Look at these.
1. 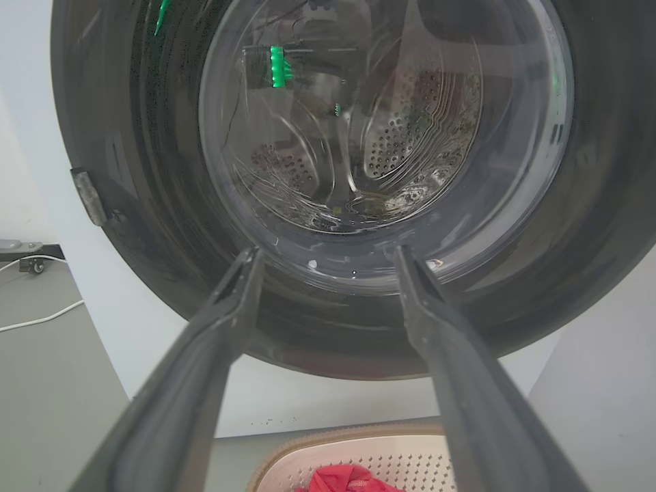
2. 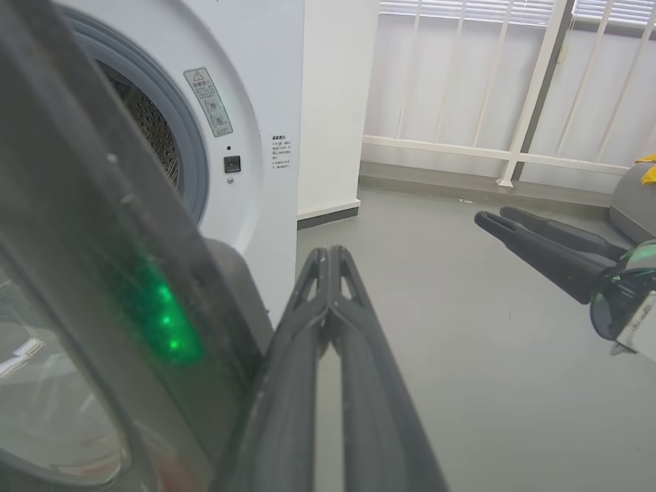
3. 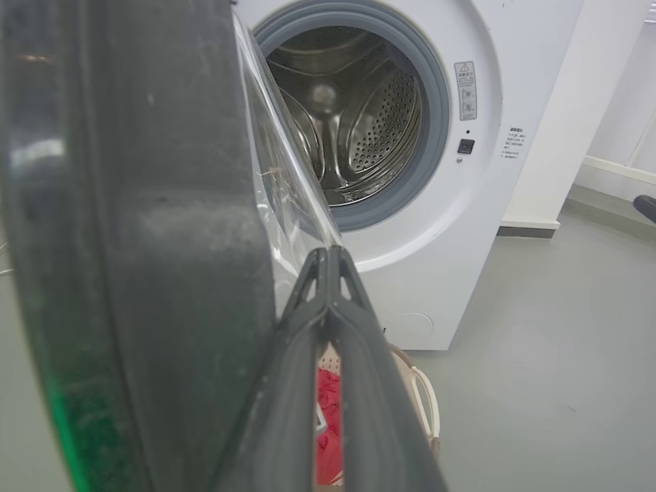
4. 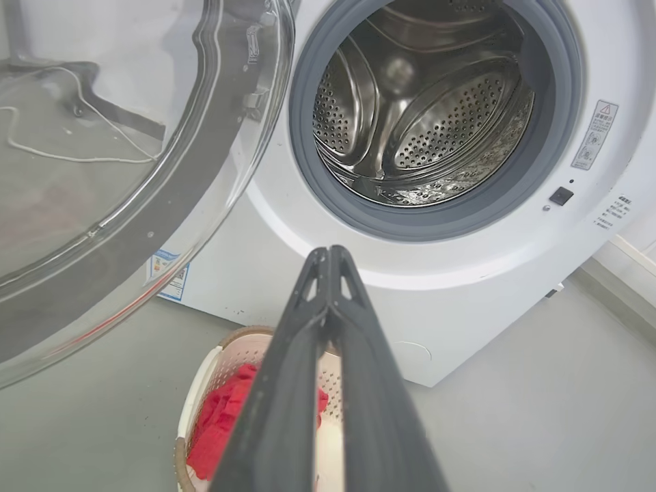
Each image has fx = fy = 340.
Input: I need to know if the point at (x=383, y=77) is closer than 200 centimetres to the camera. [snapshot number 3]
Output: Yes
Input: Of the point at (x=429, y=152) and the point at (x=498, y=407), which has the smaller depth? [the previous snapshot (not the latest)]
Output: The point at (x=429, y=152)
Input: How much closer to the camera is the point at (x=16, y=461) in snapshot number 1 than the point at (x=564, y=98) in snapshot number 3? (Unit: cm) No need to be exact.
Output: 52 centimetres
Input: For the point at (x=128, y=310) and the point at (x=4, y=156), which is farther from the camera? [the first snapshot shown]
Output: The point at (x=4, y=156)
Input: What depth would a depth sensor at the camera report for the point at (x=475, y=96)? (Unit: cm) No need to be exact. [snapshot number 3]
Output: 48 centimetres
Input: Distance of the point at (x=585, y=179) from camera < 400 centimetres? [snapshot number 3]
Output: Yes
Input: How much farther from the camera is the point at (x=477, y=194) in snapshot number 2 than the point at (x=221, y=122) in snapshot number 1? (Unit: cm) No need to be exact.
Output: 131 centimetres
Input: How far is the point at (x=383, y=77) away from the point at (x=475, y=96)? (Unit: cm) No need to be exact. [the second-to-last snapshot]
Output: 40 centimetres
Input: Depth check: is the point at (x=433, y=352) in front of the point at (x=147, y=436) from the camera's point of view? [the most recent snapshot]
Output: No
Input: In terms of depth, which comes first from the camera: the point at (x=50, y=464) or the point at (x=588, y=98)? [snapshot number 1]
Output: The point at (x=588, y=98)
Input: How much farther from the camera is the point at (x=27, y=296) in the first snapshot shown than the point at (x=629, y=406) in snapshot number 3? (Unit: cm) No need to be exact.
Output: 16 centimetres
